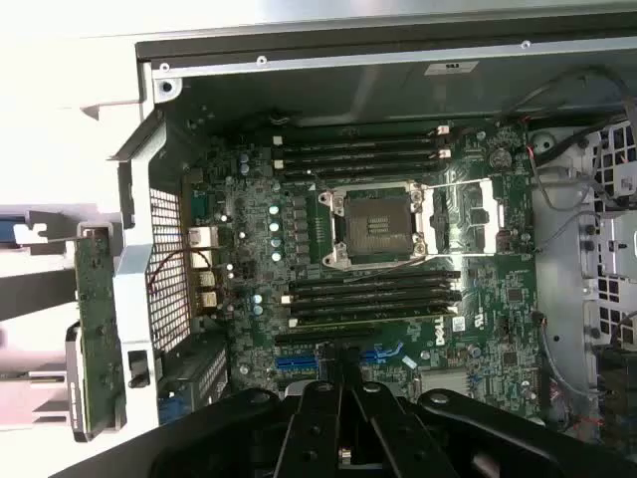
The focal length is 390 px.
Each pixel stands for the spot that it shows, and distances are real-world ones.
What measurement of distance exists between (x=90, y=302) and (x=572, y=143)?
1.459ft

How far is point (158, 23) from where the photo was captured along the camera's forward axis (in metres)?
0.359

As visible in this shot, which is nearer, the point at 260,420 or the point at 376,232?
the point at 260,420

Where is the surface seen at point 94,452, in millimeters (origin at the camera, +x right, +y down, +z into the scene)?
(-217, 203, 376)

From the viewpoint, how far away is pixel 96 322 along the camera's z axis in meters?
0.306

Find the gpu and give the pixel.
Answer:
(99,333)

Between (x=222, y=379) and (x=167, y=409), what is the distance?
9.7cm

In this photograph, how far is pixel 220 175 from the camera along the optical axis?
0.349 metres

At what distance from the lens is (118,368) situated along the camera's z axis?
33.7 centimetres

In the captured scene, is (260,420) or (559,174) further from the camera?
(559,174)

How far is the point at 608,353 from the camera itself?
305 millimetres

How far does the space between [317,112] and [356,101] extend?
0.120 feet

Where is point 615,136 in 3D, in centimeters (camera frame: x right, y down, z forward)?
(25.7, -9.2, 33.4)

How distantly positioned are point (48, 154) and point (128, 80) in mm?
229

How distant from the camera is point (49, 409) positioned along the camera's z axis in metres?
0.349

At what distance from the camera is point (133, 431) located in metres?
0.203

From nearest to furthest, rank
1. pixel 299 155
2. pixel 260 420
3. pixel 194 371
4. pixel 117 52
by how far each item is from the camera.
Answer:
pixel 260 420 → pixel 117 52 → pixel 194 371 → pixel 299 155

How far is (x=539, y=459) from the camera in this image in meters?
0.077
